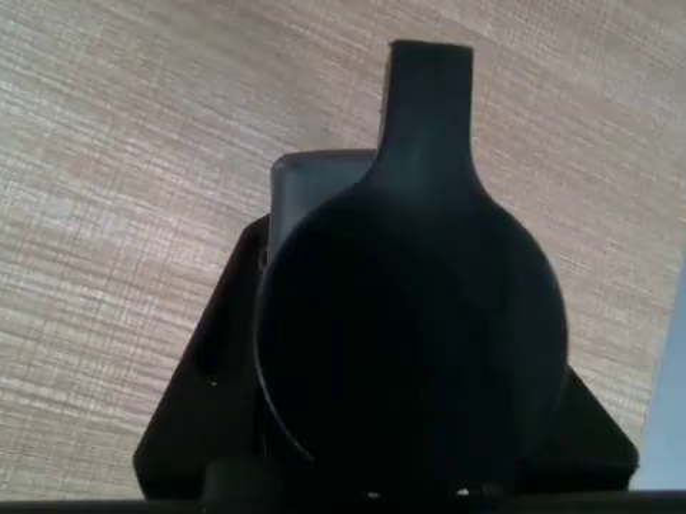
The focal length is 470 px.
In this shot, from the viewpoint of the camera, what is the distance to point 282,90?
0.184 m

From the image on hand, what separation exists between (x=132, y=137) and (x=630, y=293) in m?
0.235

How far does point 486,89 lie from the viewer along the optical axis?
0.212 m

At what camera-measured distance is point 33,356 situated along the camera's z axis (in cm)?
15.4

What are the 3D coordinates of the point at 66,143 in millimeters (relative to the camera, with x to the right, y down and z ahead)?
(-100, -41, 159)

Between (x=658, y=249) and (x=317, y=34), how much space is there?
0.194 m

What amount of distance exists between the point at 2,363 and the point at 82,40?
0.389 feet

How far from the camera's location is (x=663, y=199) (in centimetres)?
24.3

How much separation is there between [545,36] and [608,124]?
0.172 feet

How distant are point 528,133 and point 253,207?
13.0cm

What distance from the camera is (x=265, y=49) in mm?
182

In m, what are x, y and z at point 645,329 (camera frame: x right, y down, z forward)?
(0.146, 0.035, 0.237)

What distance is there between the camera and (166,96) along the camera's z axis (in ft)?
0.560

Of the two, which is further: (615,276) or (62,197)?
(615,276)

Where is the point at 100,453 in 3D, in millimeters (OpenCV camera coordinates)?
(-87, 70, 159)

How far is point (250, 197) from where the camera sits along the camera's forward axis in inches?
7.07

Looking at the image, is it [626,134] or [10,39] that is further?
[626,134]

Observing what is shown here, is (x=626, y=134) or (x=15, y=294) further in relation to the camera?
(x=626, y=134)

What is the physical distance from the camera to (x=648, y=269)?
0.784 ft

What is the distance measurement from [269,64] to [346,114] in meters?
0.037

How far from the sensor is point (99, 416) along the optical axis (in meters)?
0.160
